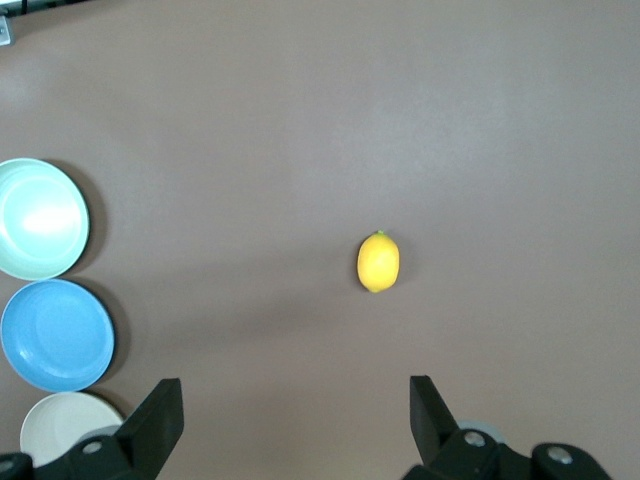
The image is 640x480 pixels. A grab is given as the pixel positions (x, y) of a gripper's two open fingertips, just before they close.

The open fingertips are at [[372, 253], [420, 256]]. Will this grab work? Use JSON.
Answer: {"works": false, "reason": "finger_hits_object"}

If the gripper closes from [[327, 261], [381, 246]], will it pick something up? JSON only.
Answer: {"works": false, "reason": "finger_hits_object"}

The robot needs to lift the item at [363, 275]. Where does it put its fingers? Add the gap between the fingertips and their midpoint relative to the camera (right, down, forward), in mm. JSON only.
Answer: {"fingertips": [[351, 260], [404, 261]], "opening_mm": 80, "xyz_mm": [84, 30, 589]}

